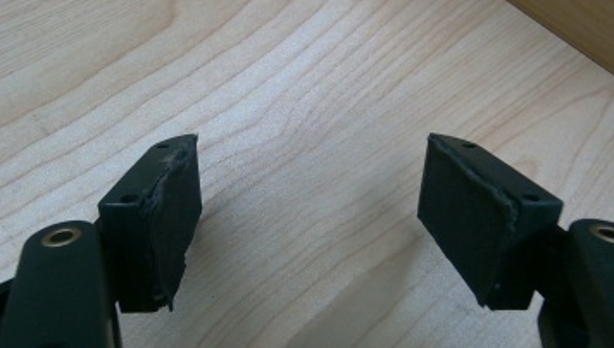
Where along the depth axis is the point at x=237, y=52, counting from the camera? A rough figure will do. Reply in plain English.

From the lens, the point at x=237, y=52 is about 132 millimeters away.

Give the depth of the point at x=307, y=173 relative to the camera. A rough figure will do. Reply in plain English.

Along the camera's viewing axis, the point at x=307, y=173 is 115 millimeters out.

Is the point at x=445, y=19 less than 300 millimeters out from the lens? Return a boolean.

True

